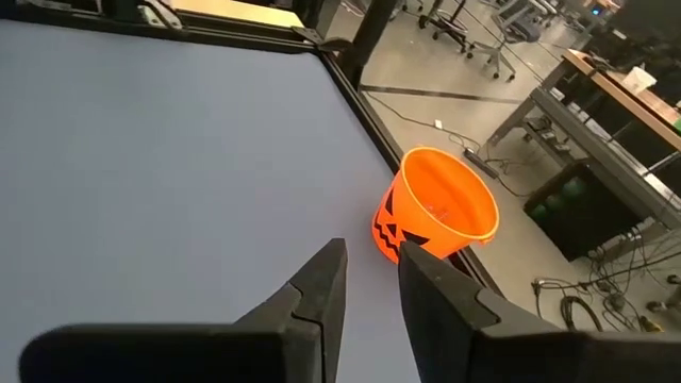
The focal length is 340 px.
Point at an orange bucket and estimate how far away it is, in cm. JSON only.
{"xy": [436, 198], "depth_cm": 52.7}
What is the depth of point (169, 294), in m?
0.339
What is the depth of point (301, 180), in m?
0.507
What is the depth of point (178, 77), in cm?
53.1
